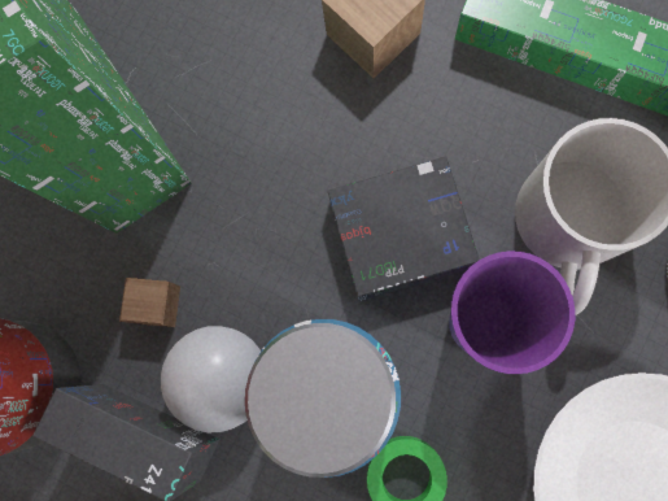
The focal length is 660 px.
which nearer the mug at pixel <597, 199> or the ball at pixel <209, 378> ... The ball.
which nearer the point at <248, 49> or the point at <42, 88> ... The point at <42, 88>.
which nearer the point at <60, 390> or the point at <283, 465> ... The point at <283, 465>.
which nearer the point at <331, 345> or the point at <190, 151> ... The point at <331, 345>.
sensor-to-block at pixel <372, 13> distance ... 17 in.
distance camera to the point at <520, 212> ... 17 in.
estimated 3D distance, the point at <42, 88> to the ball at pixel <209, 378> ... 7 in.
